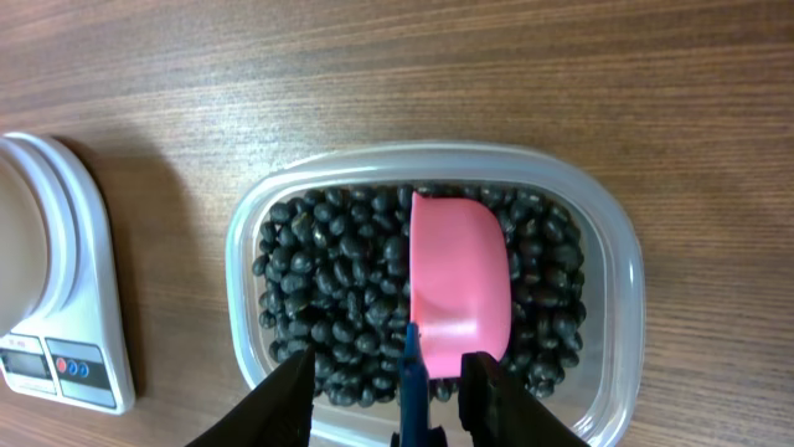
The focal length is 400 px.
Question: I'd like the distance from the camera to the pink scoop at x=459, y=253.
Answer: ~14 cm

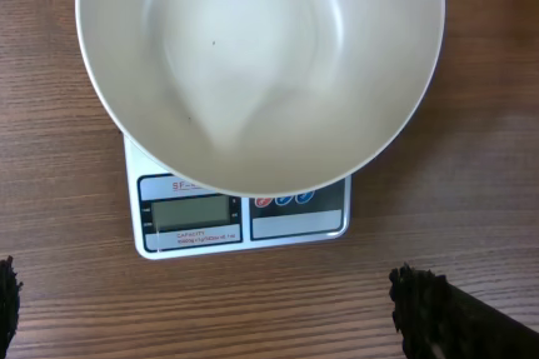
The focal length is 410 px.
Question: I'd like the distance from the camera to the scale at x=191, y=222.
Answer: ~27 cm

